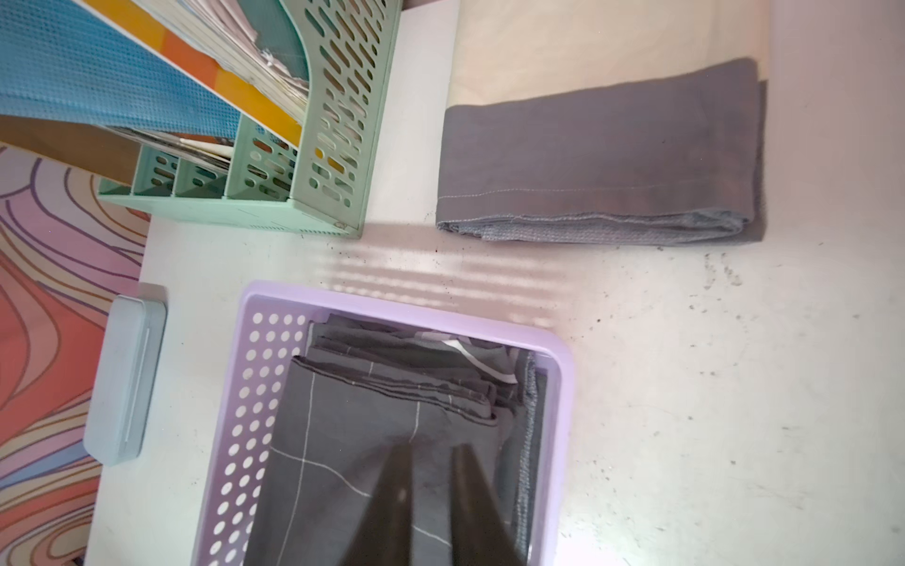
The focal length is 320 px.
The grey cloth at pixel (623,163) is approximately 11 cm in width.
